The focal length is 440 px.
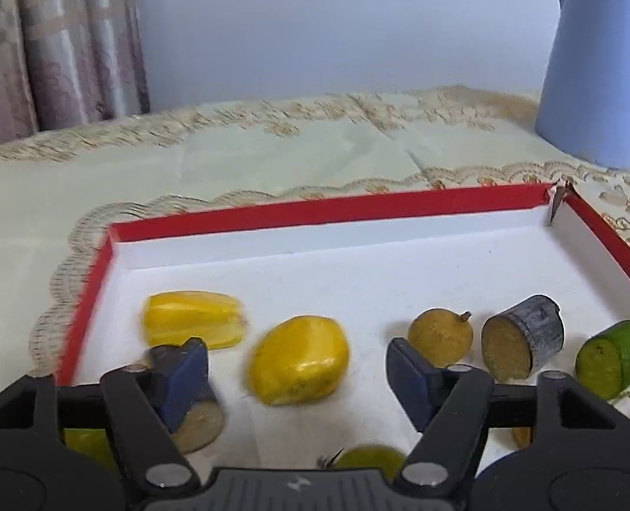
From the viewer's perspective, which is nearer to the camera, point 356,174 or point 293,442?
point 293,442

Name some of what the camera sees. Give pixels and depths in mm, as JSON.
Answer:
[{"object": "blue kettle", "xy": [604, 66], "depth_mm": 370}, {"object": "dark sugarcane stub", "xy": [524, 334], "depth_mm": 178}, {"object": "yellow mango", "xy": [298, 360], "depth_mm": 179}, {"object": "brown longan", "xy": [438, 334], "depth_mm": 193}, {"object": "red-rimmed white tray", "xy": [301, 209], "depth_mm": 265}]

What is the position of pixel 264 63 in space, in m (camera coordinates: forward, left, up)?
(1.059, 0.129, 0.498)

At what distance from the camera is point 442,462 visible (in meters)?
0.065

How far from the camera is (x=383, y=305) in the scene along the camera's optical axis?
239 mm

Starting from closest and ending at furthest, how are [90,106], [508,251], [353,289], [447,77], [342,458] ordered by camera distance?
[342,458]
[353,289]
[508,251]
[90,106]
[447,77]

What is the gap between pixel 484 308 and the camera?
0.236m

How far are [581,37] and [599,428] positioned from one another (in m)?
0.477

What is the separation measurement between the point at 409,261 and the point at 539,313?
0.318ft

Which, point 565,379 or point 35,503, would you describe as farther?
point 565,379

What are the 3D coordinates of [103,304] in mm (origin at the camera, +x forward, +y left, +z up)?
(219, 115, -27)

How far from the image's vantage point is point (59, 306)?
236 mm

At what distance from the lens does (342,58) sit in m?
1.019

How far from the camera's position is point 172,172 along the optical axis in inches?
14.47

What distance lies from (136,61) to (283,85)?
1.355 feet

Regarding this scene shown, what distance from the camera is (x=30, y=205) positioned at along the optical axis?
1.075 feet

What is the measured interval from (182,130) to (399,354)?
0.396 meters

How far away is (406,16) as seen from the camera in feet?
3.040
